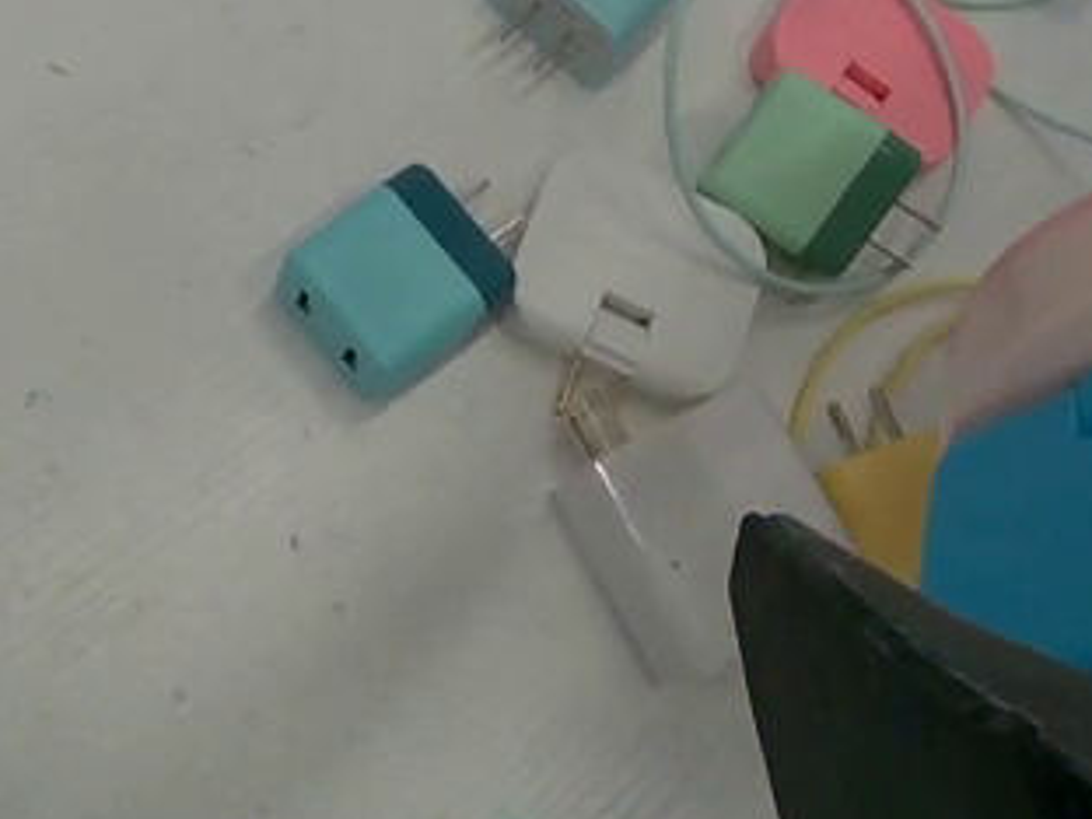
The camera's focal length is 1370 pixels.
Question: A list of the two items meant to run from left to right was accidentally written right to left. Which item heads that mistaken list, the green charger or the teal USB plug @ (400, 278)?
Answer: the green charger

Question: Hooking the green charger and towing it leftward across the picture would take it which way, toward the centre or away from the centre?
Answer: toward the centre

